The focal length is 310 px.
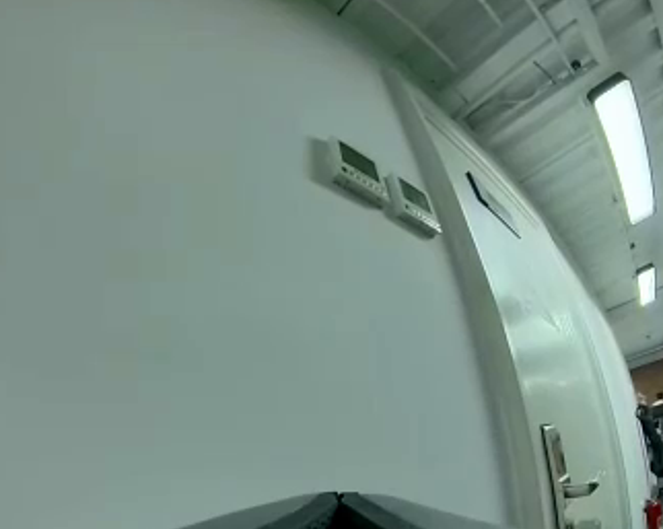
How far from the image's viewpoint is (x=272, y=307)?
0.753 ft

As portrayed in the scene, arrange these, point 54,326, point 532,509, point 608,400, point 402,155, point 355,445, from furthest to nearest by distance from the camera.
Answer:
point 608,400
point 402,155
point 532,509
point 355,445
point 54,326

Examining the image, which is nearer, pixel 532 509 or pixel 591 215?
pixel 532 509

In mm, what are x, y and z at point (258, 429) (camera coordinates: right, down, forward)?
(-46, 100, 170)

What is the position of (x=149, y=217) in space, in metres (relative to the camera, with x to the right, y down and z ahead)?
(-0.127, -0.038, 0.207)

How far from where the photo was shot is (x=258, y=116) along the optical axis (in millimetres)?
364

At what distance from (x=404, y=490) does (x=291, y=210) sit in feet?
0.898

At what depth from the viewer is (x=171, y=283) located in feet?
0.627

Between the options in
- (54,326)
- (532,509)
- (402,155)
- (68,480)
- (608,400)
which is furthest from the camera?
(608,400)

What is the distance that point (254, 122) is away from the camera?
0.352 metres

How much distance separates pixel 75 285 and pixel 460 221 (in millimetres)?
554

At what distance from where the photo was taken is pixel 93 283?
0.161m

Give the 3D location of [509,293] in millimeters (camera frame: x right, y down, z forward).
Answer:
(396, 50, 639)

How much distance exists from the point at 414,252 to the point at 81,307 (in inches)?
14.75

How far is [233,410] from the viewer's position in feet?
0.551

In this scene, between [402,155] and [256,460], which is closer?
[256,460]

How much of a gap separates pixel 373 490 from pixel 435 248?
36.6 cm

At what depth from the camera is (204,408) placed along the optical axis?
159mm

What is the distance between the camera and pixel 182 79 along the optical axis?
0.320 m

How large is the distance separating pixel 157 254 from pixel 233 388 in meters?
0.103

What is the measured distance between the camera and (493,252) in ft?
2.268

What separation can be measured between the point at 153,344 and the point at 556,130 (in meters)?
2.419

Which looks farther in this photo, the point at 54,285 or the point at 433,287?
the point at 433,287
